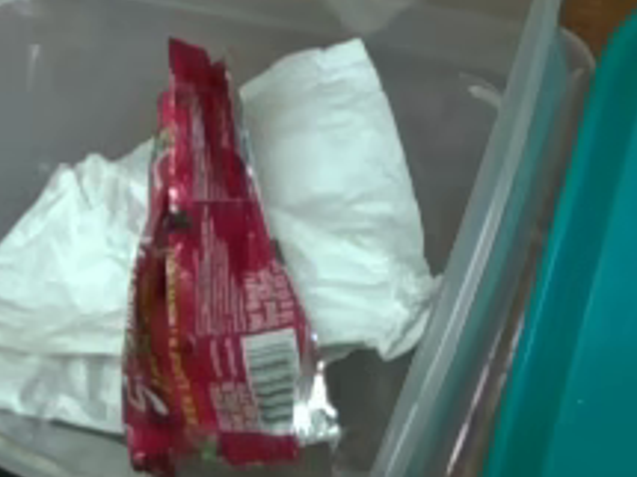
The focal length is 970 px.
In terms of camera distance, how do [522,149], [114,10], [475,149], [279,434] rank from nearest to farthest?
[522,149] < [279,434] < [475,149] < [114,10]

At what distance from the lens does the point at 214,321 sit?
30.5cm

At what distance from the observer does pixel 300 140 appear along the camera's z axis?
1.121 feet

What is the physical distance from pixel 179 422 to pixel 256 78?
160 millimetres

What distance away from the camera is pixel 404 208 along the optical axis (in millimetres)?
325

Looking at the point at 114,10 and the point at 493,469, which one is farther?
the point at 114,10

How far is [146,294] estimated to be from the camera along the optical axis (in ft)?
0.972

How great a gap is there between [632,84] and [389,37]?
0.302 feet

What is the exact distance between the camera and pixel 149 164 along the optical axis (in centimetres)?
33.8

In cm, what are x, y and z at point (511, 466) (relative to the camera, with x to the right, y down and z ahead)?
(6.1, 7.2, 30.1)

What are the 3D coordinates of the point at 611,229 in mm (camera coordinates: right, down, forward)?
(98, -3, 315)

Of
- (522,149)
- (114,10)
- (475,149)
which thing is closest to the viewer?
(522,149)

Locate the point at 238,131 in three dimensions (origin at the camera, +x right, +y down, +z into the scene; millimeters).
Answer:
(-25, -34, 313)

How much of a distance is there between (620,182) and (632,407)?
0.245 feet

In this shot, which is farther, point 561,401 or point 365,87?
point 365,87

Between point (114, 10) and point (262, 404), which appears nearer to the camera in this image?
point (262, 404)

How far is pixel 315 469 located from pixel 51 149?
0.189 metres

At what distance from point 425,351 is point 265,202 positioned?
4.59 inches

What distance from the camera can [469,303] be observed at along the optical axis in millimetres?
227

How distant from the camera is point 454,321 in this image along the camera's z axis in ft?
0.743

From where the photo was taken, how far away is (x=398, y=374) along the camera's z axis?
1.038 feet

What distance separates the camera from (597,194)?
31.3 cm

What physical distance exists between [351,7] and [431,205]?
85 millimetres
